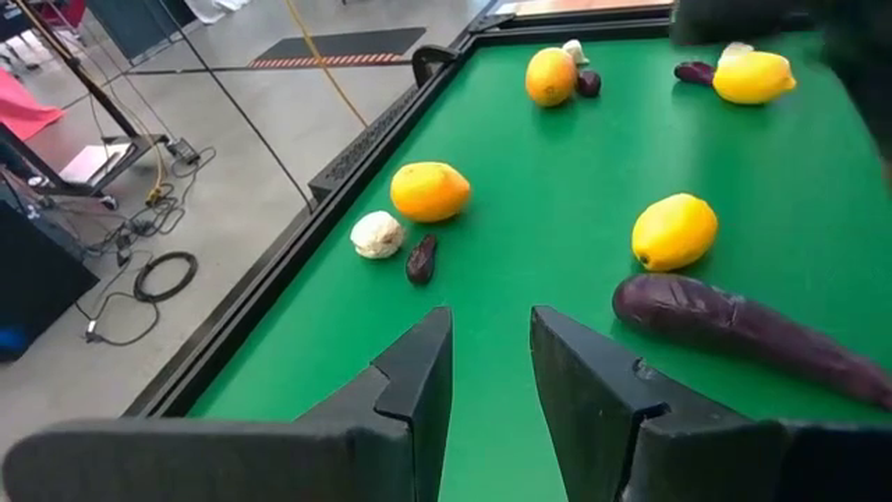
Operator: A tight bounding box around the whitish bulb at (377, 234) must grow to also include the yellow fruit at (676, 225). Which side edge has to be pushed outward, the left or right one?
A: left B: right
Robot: B
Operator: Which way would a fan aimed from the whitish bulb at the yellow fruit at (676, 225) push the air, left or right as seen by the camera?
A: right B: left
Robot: A
